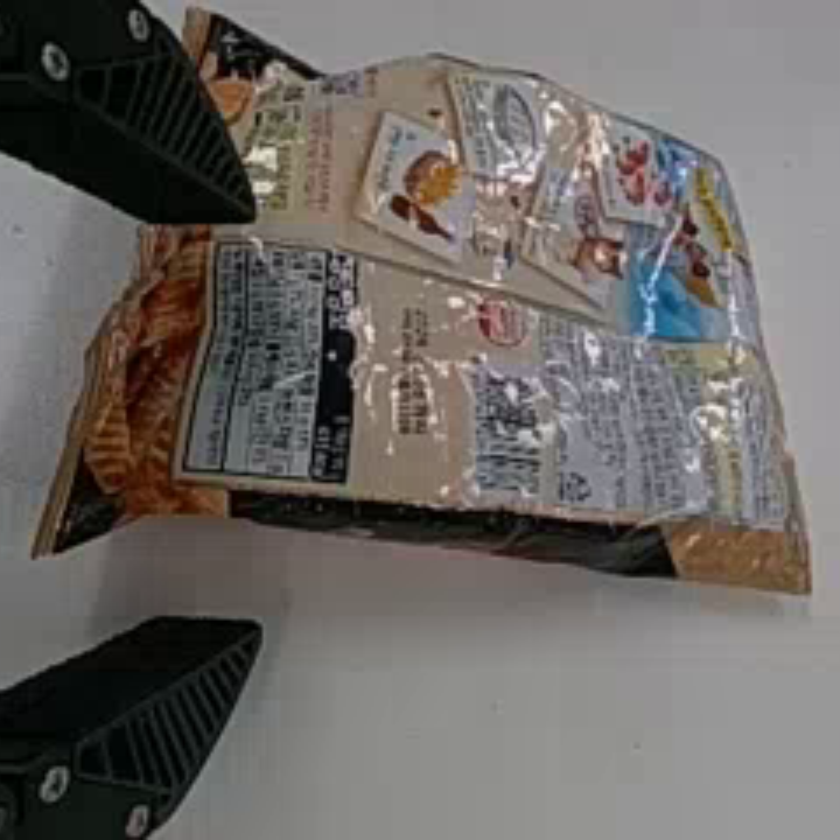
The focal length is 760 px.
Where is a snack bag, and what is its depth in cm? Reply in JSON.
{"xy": [442, 358], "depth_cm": 19.4}
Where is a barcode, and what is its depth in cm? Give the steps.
Pixel: (505, 393)
Opposite edges: (507, 376), (507, 491)
Size in the image = 491 - 376 = 115 px
Real size ~ 3.1 cm
Distance = focal length * real size / size in the image = 760 * 3.1 / 115 = 20.5 cm
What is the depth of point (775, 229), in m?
0.351
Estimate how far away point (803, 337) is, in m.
0.321
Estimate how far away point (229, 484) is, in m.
0.164
